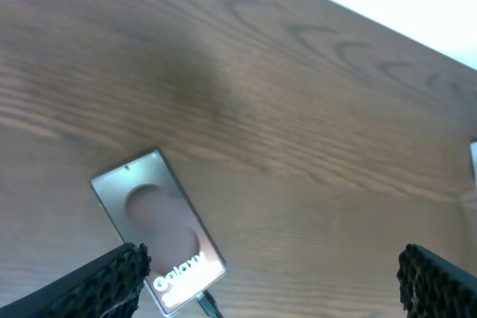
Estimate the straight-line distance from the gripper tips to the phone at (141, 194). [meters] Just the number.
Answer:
0.257
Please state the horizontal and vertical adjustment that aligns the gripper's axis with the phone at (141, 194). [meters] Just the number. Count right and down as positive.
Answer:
-0.143, 0.098
